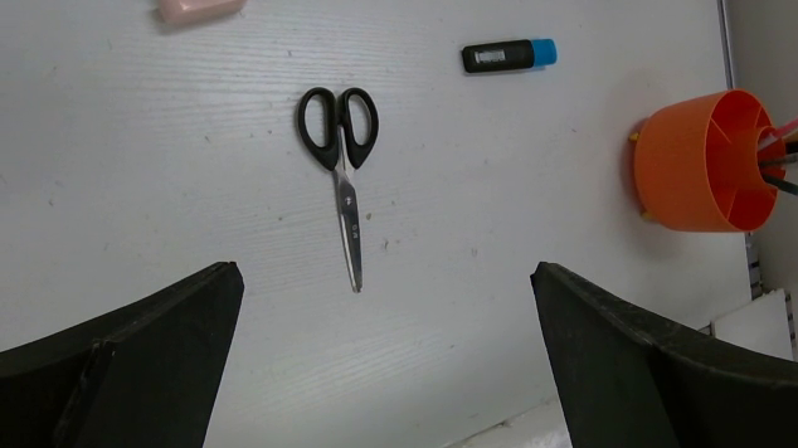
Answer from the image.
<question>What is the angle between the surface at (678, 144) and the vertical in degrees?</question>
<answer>4 deg.</answer>
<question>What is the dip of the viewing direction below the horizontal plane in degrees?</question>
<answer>61 deg.</answer>
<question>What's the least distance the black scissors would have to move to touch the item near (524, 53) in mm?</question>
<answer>106 millimeters.</answer>
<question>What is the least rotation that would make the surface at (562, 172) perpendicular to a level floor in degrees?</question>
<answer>90 deg.</answer>
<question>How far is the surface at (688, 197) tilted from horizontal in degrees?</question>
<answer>87 deg.</answer>
